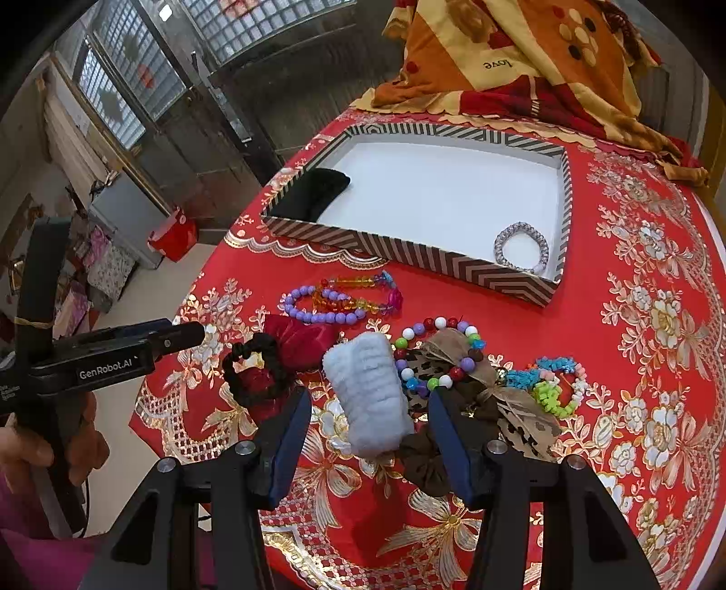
[INFO] depth order the point at 164,196 vs the point at 276,162 - farther: The point at 164,196
[INFO] d(the point at 226,340, the point at 247,451): 24.0 cm
[INFO] the point at 382,498 → the point at 238,275 length: 29.6 cm
[INFO] the point at 195,234 depth estimate: 202.8 cm
[INFO] camera-nearest of the point at 238,275 and the point at 247,451: The point at 247,451
[INFO] the point at 226,340 camera range: 28.2 cm
[INFO] 3D distance between the point at 195,234 and the point at 164,196: 50.8 cm
